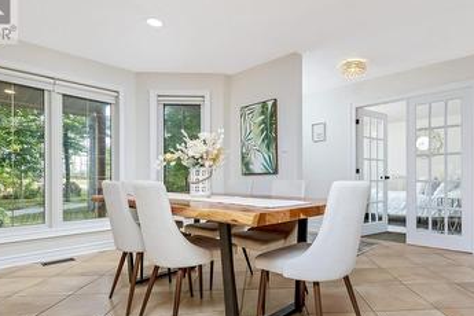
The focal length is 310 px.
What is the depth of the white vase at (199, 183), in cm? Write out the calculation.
Opposite edges: (201, 166), (201, 195)
True size ≈ 24.4 cm
Apparent size = 195 - 166 = 29 px
Distance = focal length * true size / apparent size = 310 * 24.4 / 29 = 260.8 cm
